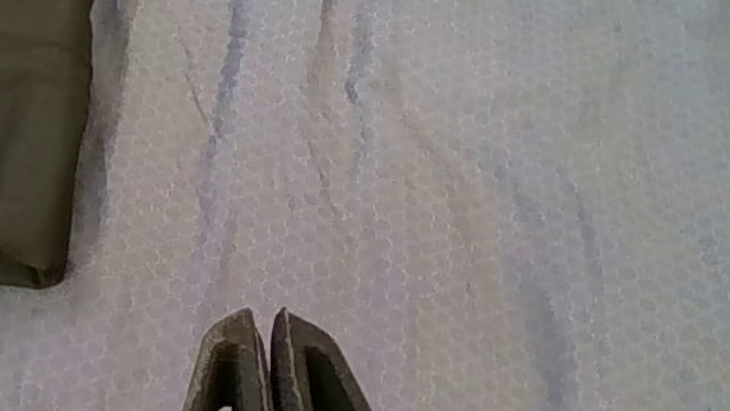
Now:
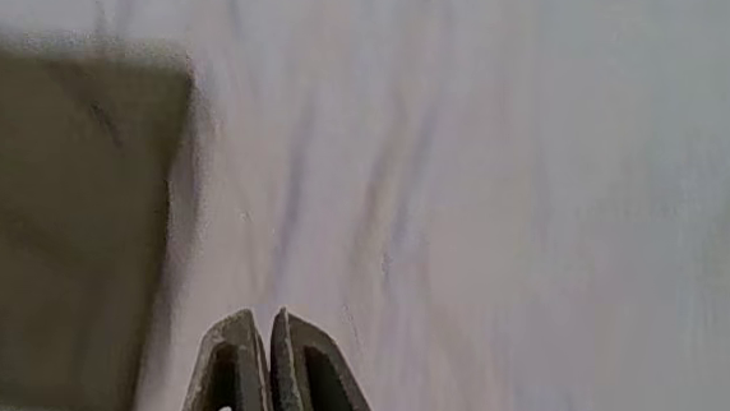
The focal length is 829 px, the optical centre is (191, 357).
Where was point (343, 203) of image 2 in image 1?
[294, 28]
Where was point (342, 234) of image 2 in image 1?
[296, 59]
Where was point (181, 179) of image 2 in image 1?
[105, 15]
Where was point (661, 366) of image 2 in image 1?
[673, 170]
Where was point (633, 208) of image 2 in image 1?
[621, 10]
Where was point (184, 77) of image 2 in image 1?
out of view
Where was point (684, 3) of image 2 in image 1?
out of view
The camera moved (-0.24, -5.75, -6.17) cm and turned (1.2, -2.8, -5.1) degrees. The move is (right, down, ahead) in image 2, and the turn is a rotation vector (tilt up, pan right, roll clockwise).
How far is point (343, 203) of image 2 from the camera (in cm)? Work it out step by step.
Same point in image 1: (294, 28)
Lens distortion: small
With the camera's turn undone = (294, 28) rotated by (-1.2, 2.8, 5.1) degrees = (363, 58)
Parallax in y = 58 - 203 = -145 px
Pixels from centre = 58 - 357 = -299 px
Depth = (focal length * move down - pixels from centre * move ahead) / parallax = (829 * (-5.75) - (-299) * (-6.17)) / (-145) = (-4766.75 - 1844.83) / (-145) = -6611.58 / (-145) = 45.6 cm
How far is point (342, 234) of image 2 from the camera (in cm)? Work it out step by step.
Same point in image 1: (296, 59)
Lens distortion: small
With the camera's turn undone = (296, 59) rotated by (-1.2, 2.8, 5.1) degrees = (362, 88)
Parallax in y = 88 - 234 = -146 px
Pixels from centre = 88 - 357 = -269 px
Depth = (focal length * move down - pixels from centre * move ahead) / parallax = (829 * (-5.75) - (-269) * (-6.17)) / (-146) = (-4766.75 - 1659.73) / (-146) = -6426.48 / (-146) = 44.0 cm
